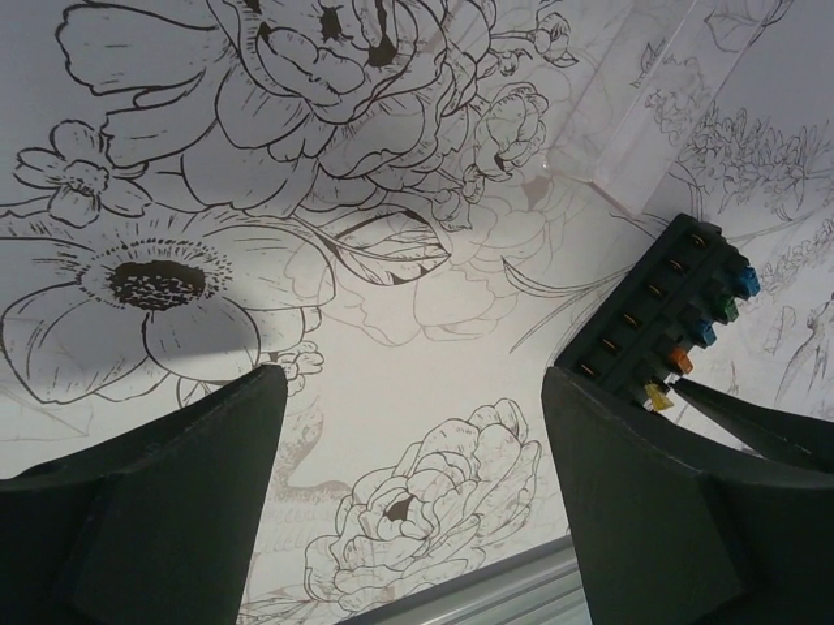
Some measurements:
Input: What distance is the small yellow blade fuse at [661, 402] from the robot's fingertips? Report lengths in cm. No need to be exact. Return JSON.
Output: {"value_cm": 14}
